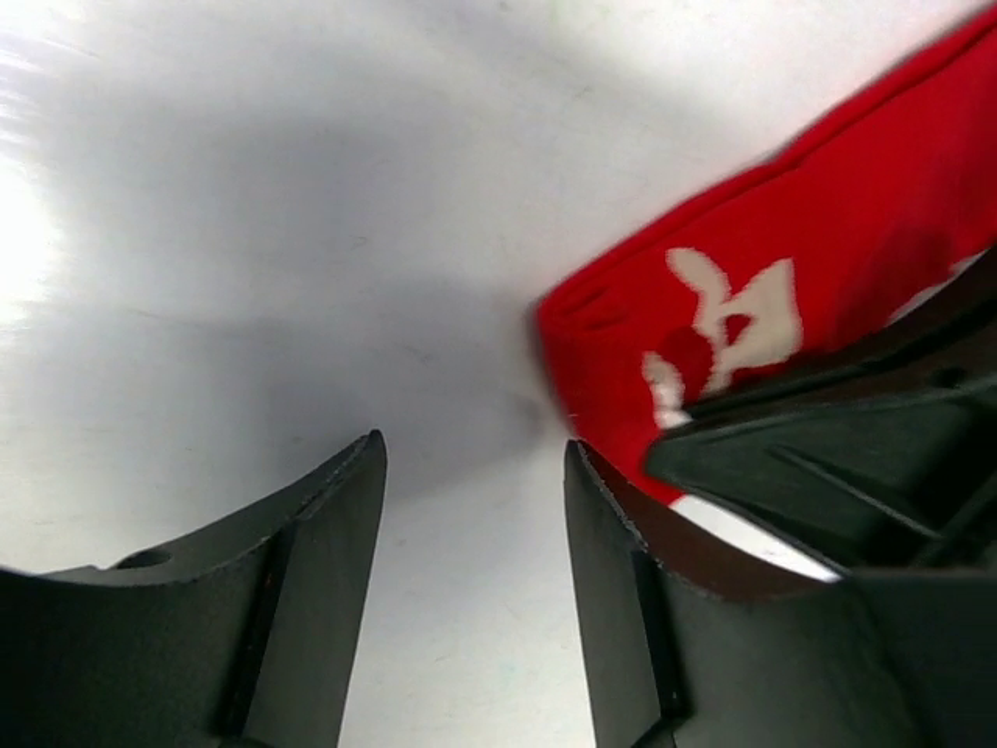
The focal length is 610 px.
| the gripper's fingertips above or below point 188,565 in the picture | above |
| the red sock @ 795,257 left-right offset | 10 cm right |
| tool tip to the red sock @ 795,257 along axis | 7 cm |
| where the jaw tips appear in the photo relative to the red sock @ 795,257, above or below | below |
